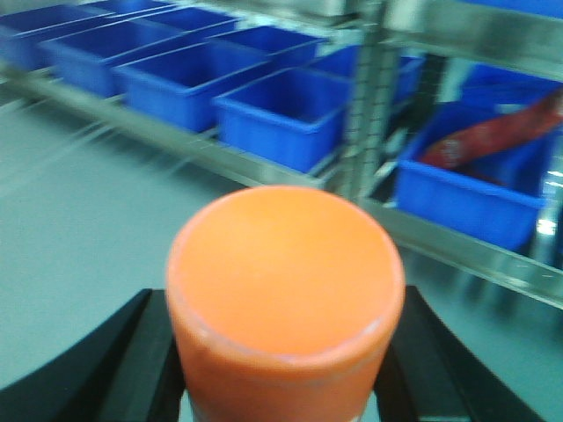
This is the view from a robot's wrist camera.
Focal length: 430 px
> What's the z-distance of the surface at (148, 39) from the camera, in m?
1.850m
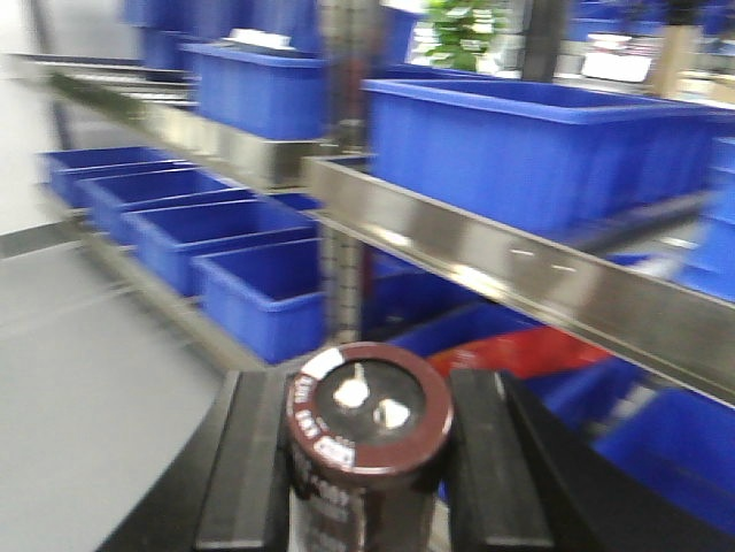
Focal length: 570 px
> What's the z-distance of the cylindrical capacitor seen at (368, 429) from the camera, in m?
0.101m
